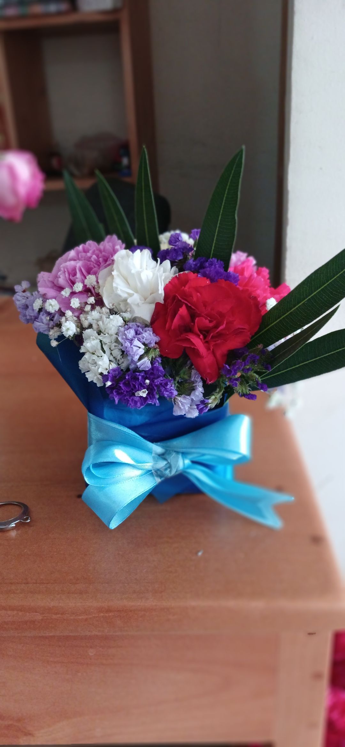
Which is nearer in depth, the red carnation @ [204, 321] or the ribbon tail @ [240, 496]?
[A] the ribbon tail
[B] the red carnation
B
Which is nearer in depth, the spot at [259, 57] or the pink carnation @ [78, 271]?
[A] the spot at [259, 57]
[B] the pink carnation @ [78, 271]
B
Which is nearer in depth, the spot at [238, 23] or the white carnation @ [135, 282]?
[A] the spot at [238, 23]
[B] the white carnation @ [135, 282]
B
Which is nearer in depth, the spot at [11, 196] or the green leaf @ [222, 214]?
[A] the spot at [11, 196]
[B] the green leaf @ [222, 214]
A
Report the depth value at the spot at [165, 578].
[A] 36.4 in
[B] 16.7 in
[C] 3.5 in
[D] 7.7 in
B
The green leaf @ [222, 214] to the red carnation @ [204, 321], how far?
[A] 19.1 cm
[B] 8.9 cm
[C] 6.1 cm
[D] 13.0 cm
B
